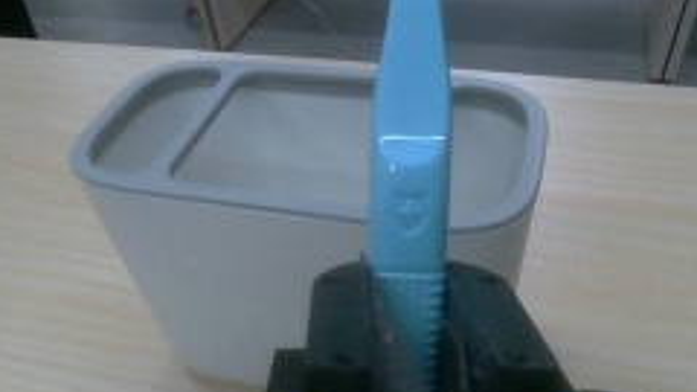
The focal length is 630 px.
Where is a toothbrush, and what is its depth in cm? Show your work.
Position in the image: (410, 164)
Opposite edges: (373, 271), (442, 274)
Span in pixels = sqrt((442 - 373)**2 + (274 - 271)**2) = 69 px
Physical span ~ 1.0 cm
Distance from the camera = focal length * physical span / span in pixels = 630 * 1.0 / 69 = 9.1 cm
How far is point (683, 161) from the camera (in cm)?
34.6
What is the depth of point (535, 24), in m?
1.75
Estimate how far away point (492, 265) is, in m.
0.18
